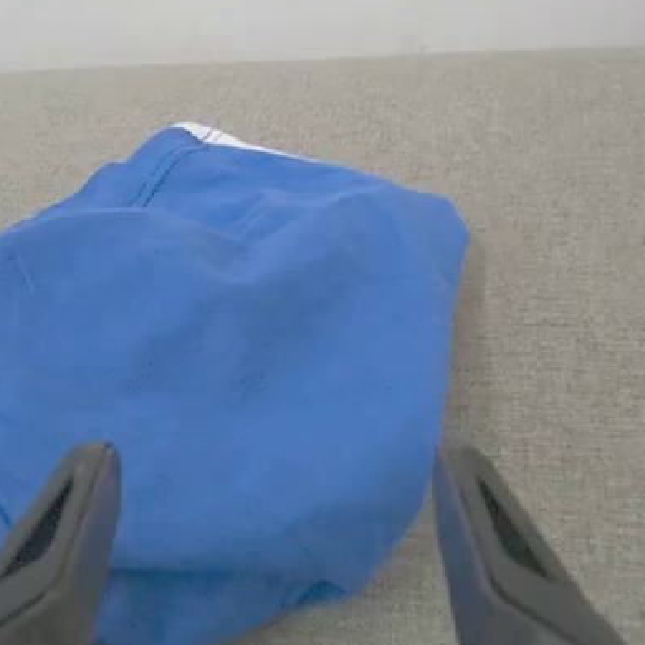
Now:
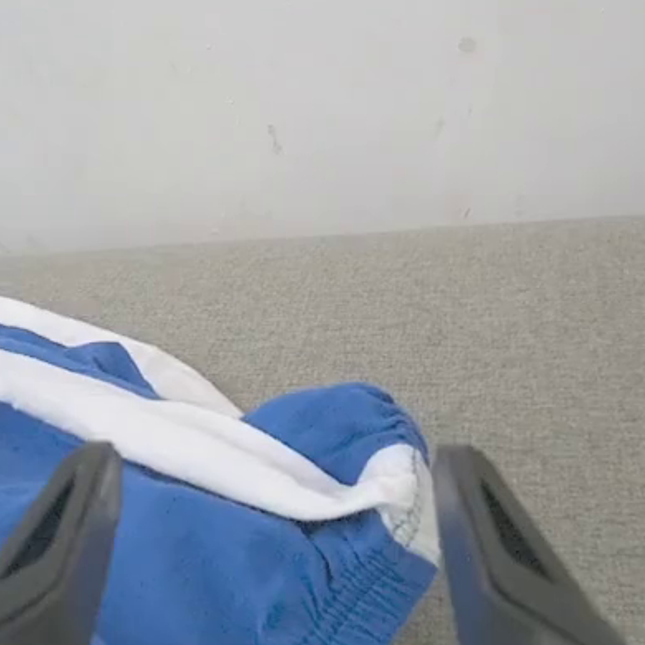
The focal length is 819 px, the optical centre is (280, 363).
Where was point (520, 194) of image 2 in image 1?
[473, 37]
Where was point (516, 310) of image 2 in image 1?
[464, 124]
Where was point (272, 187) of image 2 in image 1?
[225, 20]
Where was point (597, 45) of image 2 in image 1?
out of view
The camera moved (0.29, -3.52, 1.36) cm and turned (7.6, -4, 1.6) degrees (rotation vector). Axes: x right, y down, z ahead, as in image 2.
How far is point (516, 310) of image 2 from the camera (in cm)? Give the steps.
In image 1: (464, 124)
Lens distortion: small
Corrected for the turn = (464, 124) rotated by (-7.6, 4, -1.6) degrees = (514, 229)
Shift in y = 229 - 310 = -81 px
Pixels from centre = 229 - 363 = -134 px
Depth = (focal length · move down - pixels from centre · move ahead) / shift = (819 · (-3.52) - (-134) · 1.36) / (-81) = (-2882.88 - (-182.24)) / (-81) = -2700.64 / (-81) = 33.3 cm
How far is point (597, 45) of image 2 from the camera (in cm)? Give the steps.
In image 1: out of view, so can't triangulate
Depth ≈ 45.7 cm
